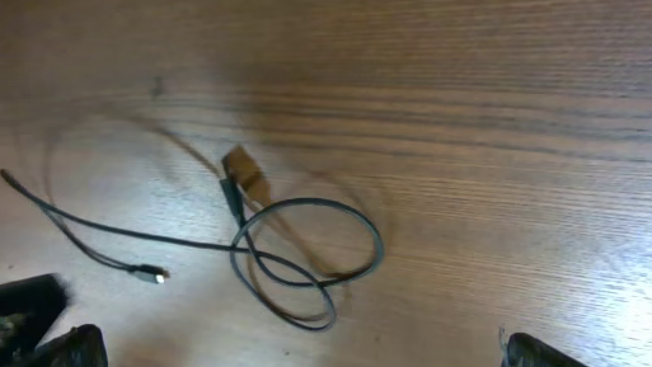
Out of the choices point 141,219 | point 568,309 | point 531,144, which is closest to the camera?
point 531,144

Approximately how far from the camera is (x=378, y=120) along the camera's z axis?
0.746ft

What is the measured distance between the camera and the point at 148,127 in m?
0.288

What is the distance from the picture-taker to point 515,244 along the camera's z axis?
0.230m

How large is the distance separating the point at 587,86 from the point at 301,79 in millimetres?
138

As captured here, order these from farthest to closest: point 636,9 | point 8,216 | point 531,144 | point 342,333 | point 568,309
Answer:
point 8,216 → point 342,333 → point 568,309 → point 531,144 → point 636,9

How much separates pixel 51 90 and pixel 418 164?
0.917ft

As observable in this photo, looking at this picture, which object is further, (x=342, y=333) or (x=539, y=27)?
(x=342, y=333)

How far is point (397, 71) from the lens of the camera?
213 millimetres

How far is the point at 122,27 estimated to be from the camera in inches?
10.24

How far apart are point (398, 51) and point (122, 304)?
359mm

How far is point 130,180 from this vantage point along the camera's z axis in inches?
12.52

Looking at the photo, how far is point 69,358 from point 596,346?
268 millimetres

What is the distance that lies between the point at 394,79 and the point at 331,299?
162 mm

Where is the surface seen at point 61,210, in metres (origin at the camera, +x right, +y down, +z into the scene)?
(-0.245, 0.025, 0.368)

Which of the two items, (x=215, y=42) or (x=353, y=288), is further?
(x=353, y=288)

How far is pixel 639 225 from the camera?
0.204 m

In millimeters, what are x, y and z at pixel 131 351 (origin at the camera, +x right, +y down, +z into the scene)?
(-214, 185, 435)

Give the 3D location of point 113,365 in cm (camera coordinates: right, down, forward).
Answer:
(-25.1, 21.5, 46.5)

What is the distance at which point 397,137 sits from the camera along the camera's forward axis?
228mm

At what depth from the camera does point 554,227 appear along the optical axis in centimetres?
21.8

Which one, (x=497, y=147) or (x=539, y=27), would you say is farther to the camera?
(x=497, y=147)

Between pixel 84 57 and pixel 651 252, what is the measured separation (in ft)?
1.174
